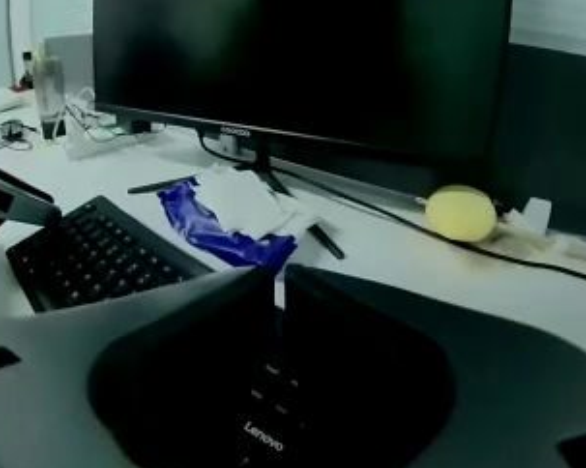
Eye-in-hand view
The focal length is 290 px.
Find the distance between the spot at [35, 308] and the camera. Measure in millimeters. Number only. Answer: 221
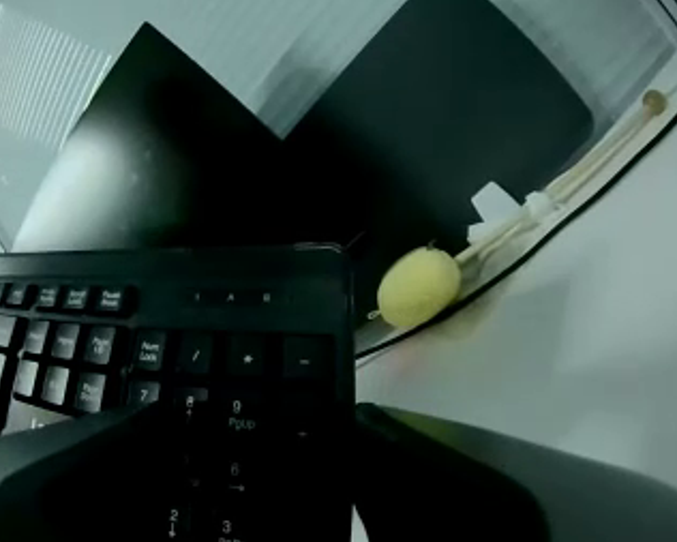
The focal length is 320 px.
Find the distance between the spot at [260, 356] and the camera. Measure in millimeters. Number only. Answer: 95
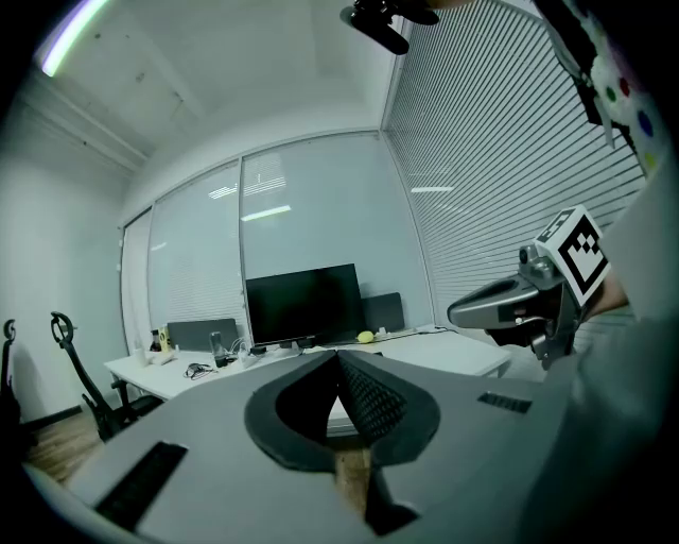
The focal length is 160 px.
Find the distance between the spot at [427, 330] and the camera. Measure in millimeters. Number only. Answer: 841
